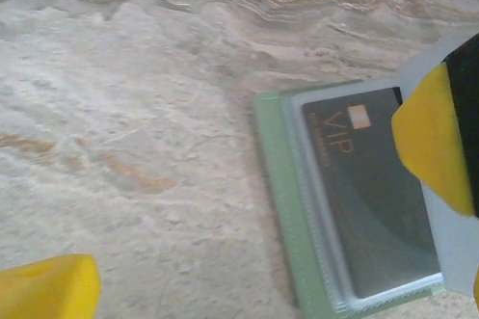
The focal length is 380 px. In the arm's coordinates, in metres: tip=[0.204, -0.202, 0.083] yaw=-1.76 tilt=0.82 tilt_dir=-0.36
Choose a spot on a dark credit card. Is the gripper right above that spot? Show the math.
Dark credit card: pixel (378, 210)
Going straight down, the gripper lands at: (257, 276)
Error right in the image ~ 0.051 m
Error up in the image ~ 0.026 m
Image right, in the arm's axes = (cos(yaw), sin(yaw)) = (cos(-1.76), sin(-1.76)) = (-0.188, -0.982)
Image up, in the arm's axes = (-sin(yaw), cos(yaw)) = (0.982, -0.188)
Move = error right * image right + error up * image up = 0.051 * (-0.188, -0.982) + 0.026 * (0.982, -0.188) = (0.016, -0.055) m
Target = tip + move = (0.204, -0.202) + (0.016, -0.055) = (0.220, -0.257) m
Distance to move = sqrt(0.016**2 + (-0.055)**2) = 0.057 m
Lined up (within 0.02 m)? 0.057 >= 0.02, so no
